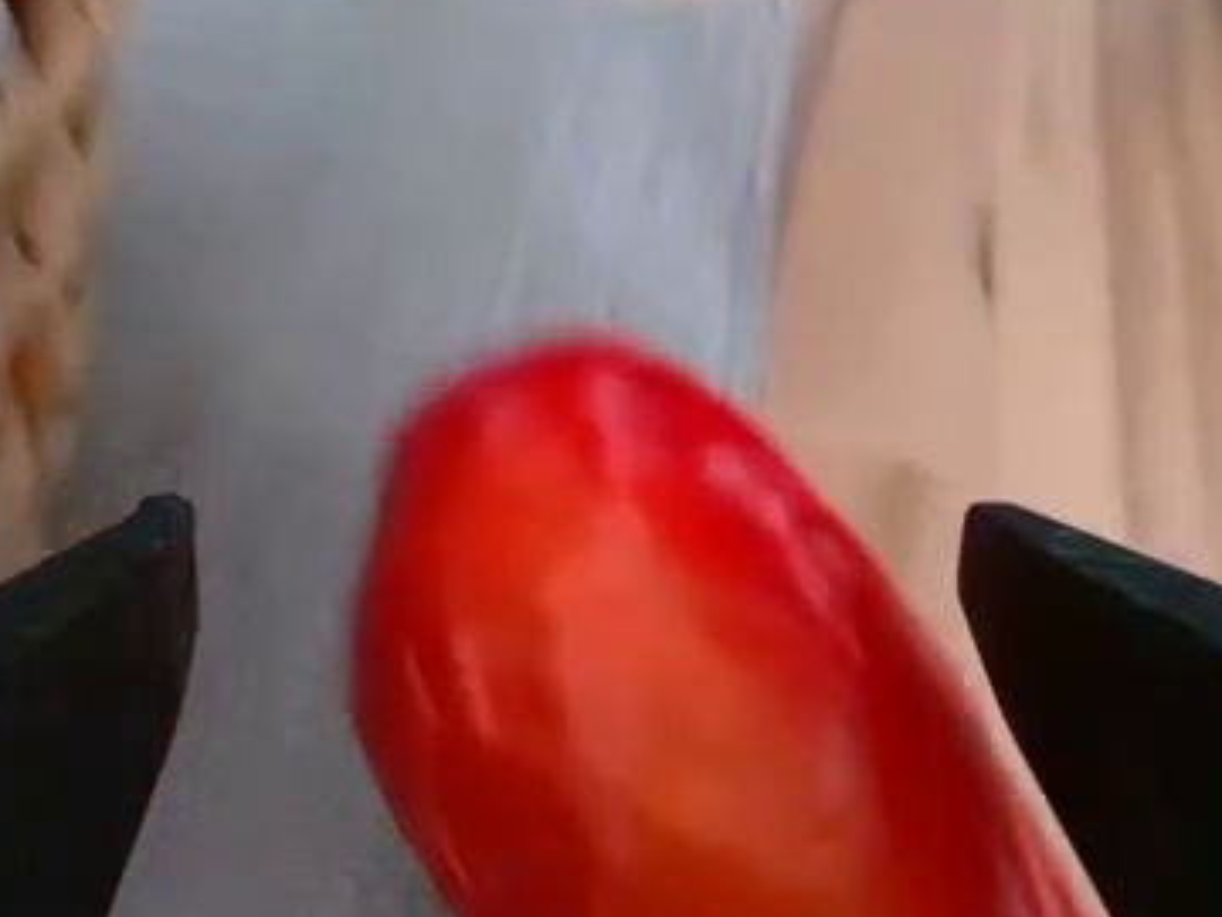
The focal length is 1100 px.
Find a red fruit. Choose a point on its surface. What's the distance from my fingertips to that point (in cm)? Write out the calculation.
Where the fingertips would meet: at (600, 538), depth ≈ 10.9 cm
Red fruit: at (690, 670), depth ≈ 10.1 cm
Ahead = object depth - fingertip depth = 10.1 - 10.9 = -0.8 cm
Right of the fingertips ≈ 0.8 cm
Down from the fingertips ≈ 1.1 cm
Distance = √(ahead² + right² + down²) = √((-0.8)² + 0.8² + 1.1²) = 1.6 cm
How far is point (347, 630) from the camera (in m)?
0.16
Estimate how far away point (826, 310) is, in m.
0.20
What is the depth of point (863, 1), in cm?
26.3
